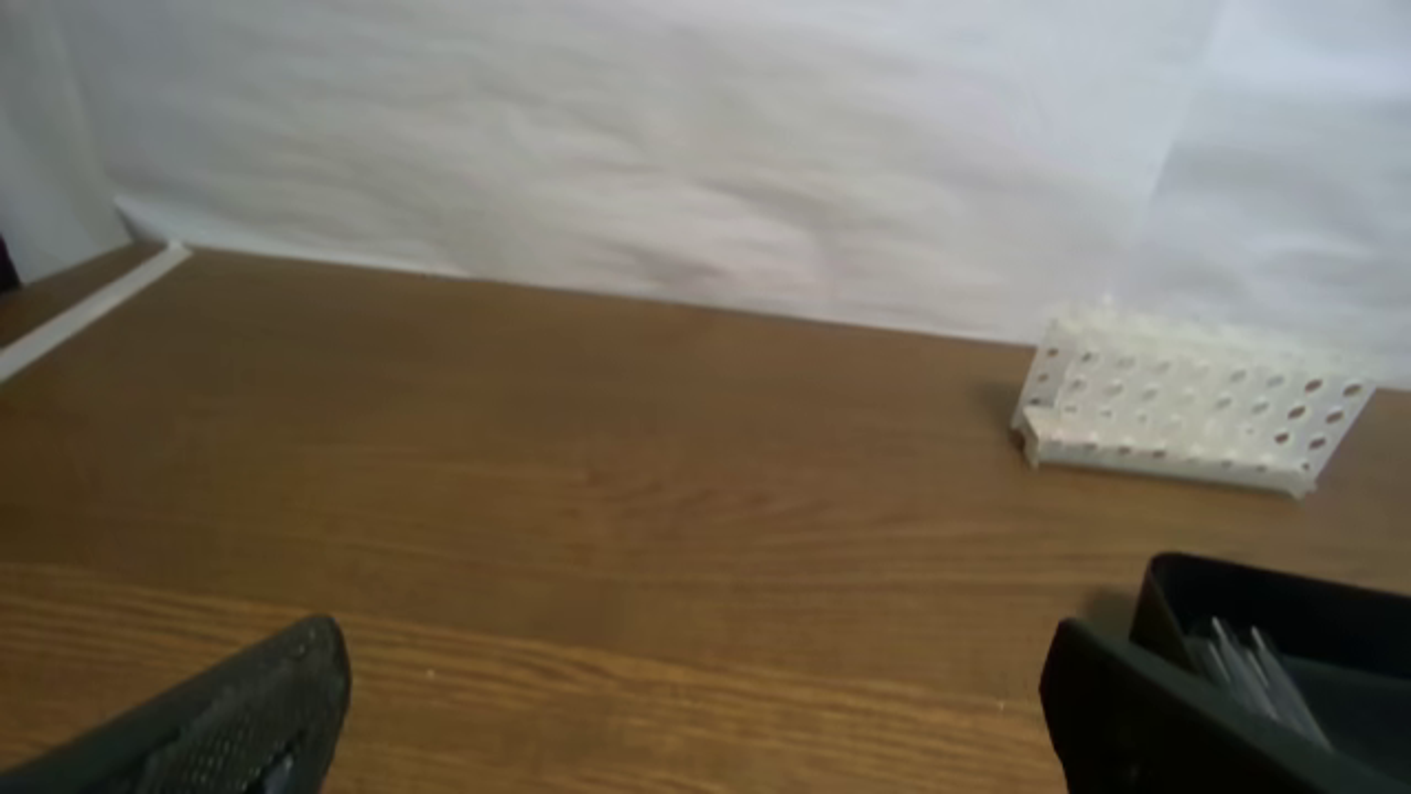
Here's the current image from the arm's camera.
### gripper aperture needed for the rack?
101 millimeters

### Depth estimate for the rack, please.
443 millimeters

